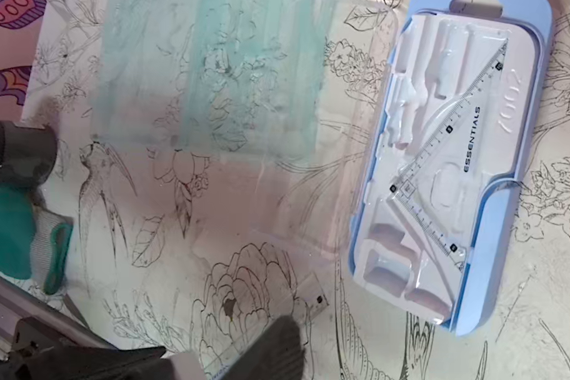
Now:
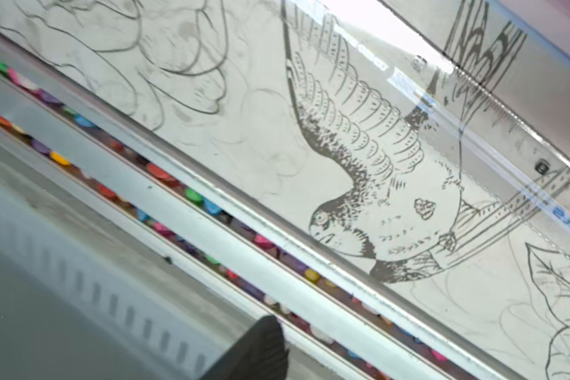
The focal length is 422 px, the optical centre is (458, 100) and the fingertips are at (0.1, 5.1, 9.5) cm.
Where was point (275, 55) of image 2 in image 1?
[335, 368]
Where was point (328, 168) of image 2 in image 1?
out of view
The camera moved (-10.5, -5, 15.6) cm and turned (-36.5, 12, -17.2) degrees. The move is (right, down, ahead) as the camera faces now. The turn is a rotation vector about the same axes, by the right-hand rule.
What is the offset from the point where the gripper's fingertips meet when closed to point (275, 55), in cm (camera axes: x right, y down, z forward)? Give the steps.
In image 1: (335, 368)
Lens distortion: small
With the camera's turn undone = (335, 368) rotated by (36.5, -12, 17.2) degrees = (223, 25)
Shift in x = 223 - 275 = -52 px
Pixels from centre = 223 - 458 = -235 px
Depth = (focal length · move right - pixels from centre · move ahead) / shift = (422 · (-10.5) - (-235) · 15.6) / (-52) = (-4431 - (-3666)) / (-52) = -765 / (-52) = 14.7 cm
Right of the camera ≈ -6.3 cm
Down from the camera ≈ -1.4 cm
From the fingertips = (right, down, depth) - fingertips = (-6.3, -1.4, 14.7) - (0.1, 5.1, 9.5) = (-6.4, -6.5, 5.2) cm
Would closing now pinch that exact spot? no
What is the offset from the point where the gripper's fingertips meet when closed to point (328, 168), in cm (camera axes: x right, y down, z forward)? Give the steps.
In image 1: out of view, so can't triangulate
Estimated depth ≈ 16.0 cm
Right of the camera ≈ -4.9 cm
Down from the camera ≈ 2.4 cm
From the fingertips = (right, down, depth) - fingertips = (-4.9, 2.4, 16.0) - (0.1, 5.1, 9.5) = (-5.0, -2.7, 6.5) cm
Would closing now pinch that exact spot? no
